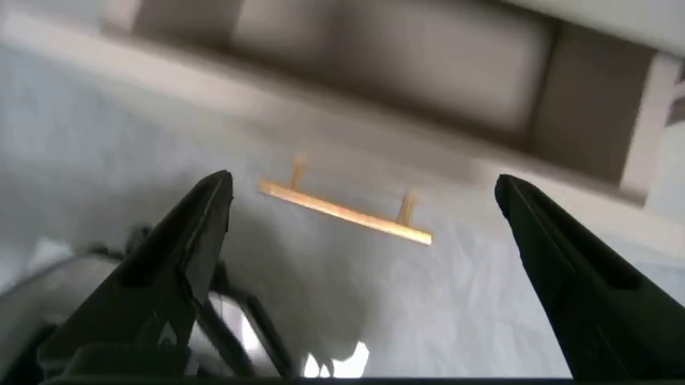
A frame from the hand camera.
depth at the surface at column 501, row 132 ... 36.0cm
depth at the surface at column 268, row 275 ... 70.8cm
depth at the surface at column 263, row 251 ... 71.0cm
